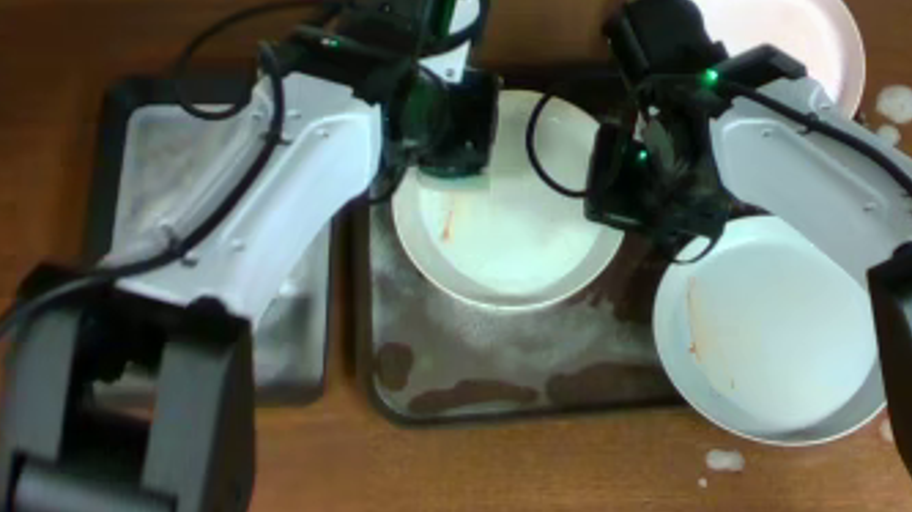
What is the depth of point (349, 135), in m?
0.615
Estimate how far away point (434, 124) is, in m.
0.777
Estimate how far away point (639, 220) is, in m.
0.863
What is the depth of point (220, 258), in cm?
52.5
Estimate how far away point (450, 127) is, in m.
0.816
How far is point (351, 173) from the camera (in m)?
0.632
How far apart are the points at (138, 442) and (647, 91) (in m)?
0.398
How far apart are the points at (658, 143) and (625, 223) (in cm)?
14.4
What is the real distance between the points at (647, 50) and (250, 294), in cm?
33.6
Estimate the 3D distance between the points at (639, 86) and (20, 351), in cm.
42.6
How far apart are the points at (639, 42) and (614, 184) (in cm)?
11.9
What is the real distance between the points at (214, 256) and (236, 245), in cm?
1.2
